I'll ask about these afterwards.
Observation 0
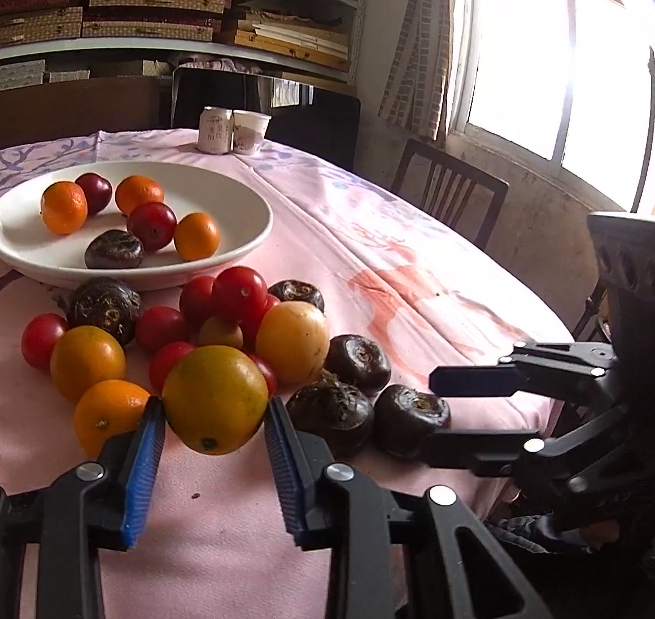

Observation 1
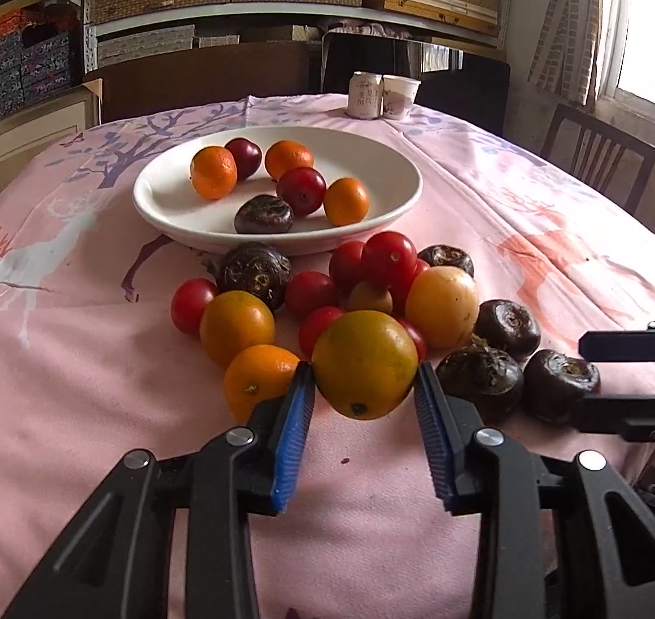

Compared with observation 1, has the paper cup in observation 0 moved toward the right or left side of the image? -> left
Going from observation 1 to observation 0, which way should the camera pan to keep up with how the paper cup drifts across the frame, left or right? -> left
